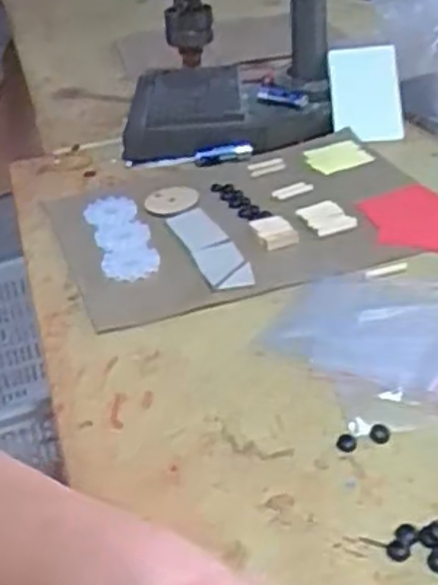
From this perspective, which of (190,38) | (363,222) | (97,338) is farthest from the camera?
(190,38)

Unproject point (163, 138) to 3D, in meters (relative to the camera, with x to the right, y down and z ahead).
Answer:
(-0.050, -0.137, 0.715)

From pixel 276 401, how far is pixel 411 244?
0.607 feet

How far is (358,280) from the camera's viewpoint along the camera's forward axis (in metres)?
0.523

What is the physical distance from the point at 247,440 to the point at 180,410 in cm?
4.2

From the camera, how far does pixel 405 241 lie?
564 millimetres

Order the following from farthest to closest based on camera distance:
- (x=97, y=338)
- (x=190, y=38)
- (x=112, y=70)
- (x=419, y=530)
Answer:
(x=112, y=70), (x=190, y=38), (x=97, y=338), (x=419, y=530)

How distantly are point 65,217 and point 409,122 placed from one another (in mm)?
334

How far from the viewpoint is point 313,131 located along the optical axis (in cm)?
72.3

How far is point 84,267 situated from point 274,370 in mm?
173

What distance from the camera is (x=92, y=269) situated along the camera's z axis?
555mm

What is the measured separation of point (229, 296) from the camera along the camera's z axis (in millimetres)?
521

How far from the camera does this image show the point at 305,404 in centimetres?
42.9

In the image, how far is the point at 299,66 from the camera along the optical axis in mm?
793

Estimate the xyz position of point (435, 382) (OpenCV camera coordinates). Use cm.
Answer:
(11.2, 4.6, 43.0)

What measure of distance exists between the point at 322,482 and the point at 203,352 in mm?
119

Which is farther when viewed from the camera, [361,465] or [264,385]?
[264,385]

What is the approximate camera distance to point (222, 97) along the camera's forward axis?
731mm

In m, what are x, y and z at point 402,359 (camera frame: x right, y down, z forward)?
(0.099, 0.036, 0.448)

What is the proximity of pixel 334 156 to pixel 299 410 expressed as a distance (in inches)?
12.81

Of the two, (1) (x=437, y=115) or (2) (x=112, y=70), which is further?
(2) (x=112, y=70)

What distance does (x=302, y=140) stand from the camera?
71.9 centimetres

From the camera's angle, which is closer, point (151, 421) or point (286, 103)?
point (151, 421)
